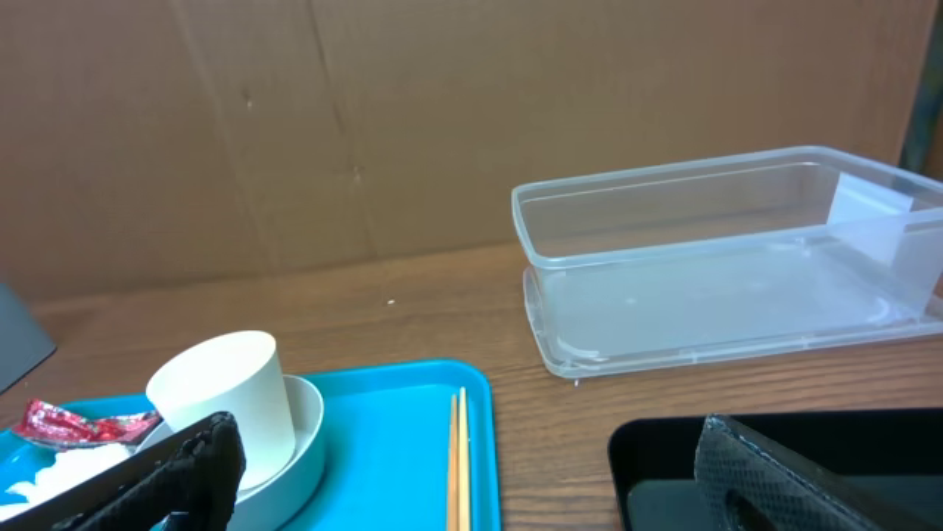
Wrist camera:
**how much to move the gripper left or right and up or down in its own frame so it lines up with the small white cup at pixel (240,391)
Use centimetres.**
Left 13.3 centimetres; down 11.1 centimetres.

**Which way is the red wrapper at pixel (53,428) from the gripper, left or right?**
Left.

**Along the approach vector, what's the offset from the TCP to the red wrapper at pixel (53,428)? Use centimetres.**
20.7 centimetres.

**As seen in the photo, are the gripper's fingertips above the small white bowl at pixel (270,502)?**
Yes.

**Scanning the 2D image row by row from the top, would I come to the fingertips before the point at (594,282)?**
No.

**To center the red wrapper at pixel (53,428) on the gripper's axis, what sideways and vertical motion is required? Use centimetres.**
Left 32.2 centimetres; down 19.8 centimetres.

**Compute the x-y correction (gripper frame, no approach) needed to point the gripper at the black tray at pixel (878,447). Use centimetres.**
Right 22.1 centimetres; down 12.5 centimetres.

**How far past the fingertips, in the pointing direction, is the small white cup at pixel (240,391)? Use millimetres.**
148 millimetres.

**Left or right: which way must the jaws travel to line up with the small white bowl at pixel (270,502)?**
Left.

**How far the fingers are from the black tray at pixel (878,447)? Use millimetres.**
281 millimetres.

